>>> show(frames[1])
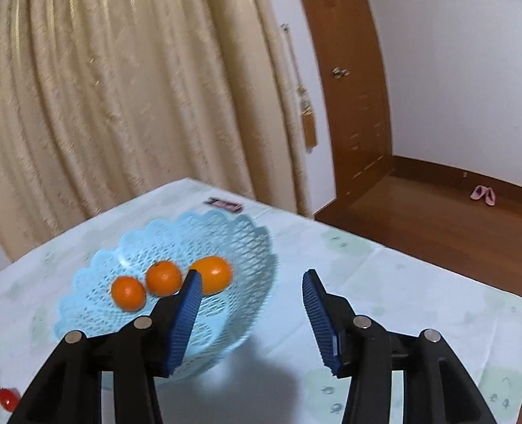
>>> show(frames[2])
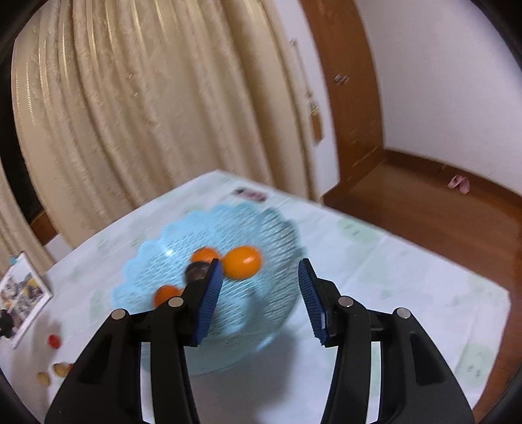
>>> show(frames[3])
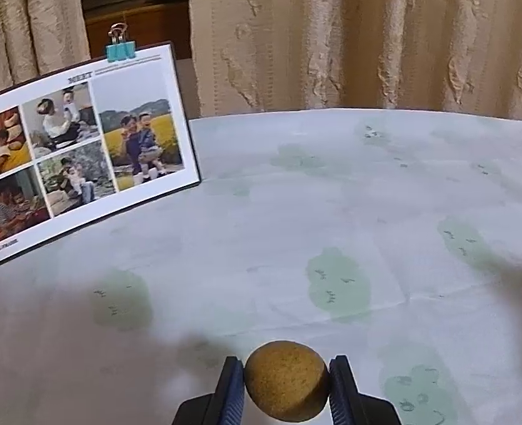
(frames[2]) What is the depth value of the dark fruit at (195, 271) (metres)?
0.194 m

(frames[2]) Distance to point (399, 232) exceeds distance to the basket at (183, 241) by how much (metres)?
0.882 m

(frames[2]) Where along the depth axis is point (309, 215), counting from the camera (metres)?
0.286 m

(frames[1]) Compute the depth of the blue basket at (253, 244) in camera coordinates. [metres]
0.225 m

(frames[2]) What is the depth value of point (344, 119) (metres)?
1.318 m

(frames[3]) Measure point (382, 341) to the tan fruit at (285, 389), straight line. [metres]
0.130 m

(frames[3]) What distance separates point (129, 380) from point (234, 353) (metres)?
0.064 m

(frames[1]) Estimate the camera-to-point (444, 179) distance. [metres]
1.750 m

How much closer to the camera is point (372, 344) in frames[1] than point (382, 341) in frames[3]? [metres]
0.148 m

